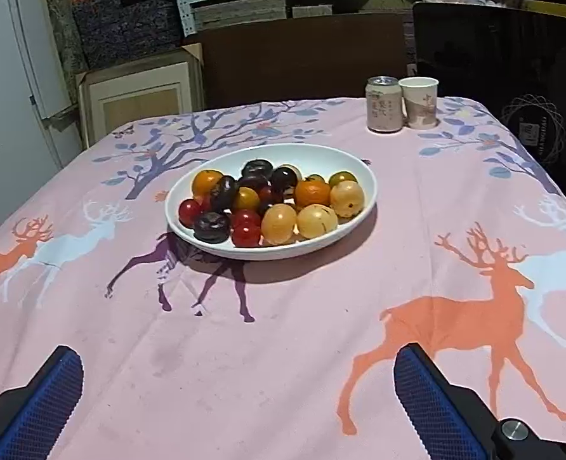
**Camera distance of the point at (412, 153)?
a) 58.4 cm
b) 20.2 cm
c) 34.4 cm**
a

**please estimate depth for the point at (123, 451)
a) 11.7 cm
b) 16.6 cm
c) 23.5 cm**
c

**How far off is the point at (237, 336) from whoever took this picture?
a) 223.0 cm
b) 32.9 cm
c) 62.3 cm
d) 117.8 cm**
b

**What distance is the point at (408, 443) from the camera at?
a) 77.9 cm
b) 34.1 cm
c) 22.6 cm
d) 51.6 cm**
c

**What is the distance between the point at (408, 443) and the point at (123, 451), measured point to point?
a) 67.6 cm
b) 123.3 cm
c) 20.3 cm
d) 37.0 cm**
c

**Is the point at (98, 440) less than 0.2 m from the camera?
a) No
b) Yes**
a

